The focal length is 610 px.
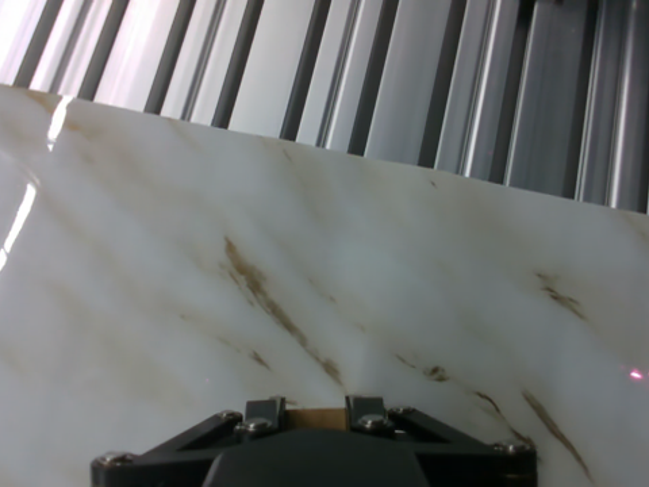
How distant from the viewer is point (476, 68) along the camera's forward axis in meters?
0.356

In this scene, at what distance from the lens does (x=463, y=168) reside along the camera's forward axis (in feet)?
1.115

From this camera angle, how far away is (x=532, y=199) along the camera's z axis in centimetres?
33.3

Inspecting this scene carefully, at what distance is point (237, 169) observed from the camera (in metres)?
0.341

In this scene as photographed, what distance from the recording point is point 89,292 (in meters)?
0.326

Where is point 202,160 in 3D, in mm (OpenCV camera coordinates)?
(-69, -47, 343)

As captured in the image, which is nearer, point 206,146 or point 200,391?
point 200,391

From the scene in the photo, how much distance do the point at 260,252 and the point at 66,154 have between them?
0.409 feet

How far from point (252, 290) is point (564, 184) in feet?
0.592

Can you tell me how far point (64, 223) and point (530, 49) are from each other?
284 millimetres

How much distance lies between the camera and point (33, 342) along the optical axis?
32.0 cm

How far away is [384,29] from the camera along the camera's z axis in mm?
364

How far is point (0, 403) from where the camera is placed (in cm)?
31.2

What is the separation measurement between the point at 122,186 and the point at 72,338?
86mm

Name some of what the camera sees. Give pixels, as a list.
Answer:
- tan block [314, 414]

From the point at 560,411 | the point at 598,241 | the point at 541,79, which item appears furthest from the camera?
the point at 541,79

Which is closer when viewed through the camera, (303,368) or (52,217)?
(303,368)

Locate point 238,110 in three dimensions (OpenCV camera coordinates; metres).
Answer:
(-0.050, -0.077, 0.352)
